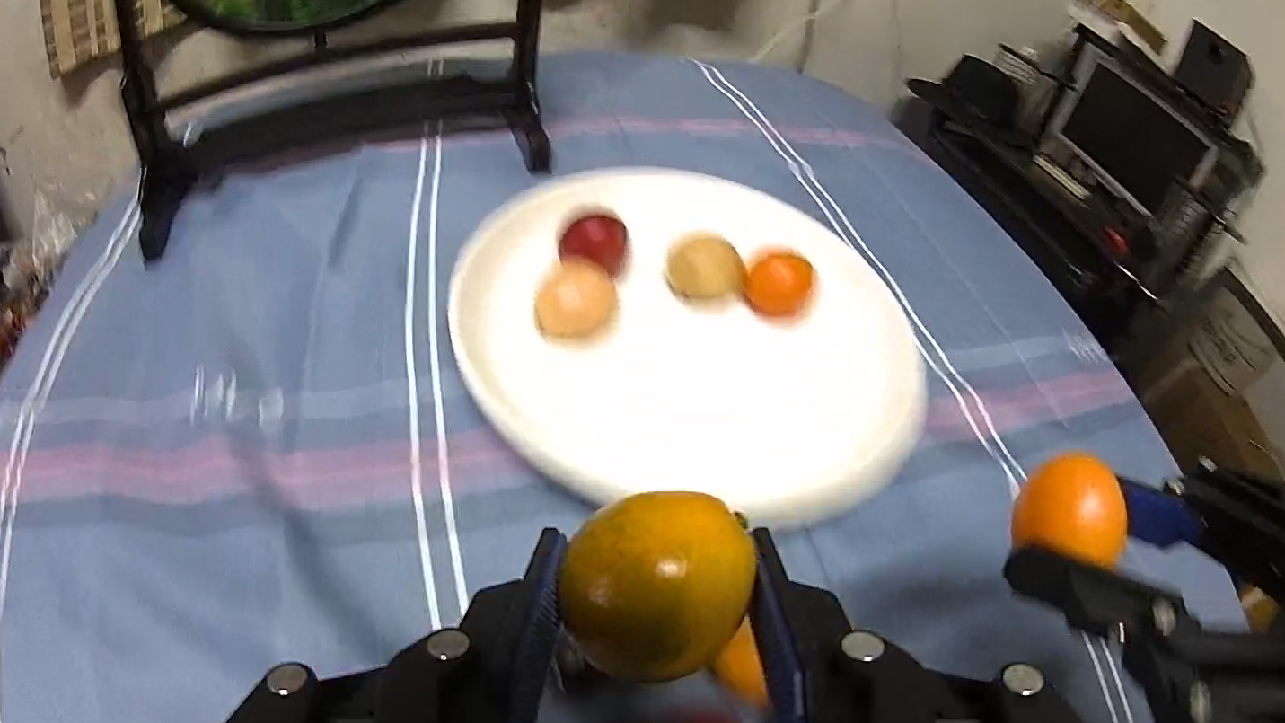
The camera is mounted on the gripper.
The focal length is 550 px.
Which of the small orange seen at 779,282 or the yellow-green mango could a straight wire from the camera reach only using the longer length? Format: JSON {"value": "the small orange"}
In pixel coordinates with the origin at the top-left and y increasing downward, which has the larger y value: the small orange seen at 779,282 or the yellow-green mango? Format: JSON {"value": "the yellow-green mango"}
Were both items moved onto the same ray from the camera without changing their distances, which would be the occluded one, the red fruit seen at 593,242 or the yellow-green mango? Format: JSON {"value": "the red fruit"}
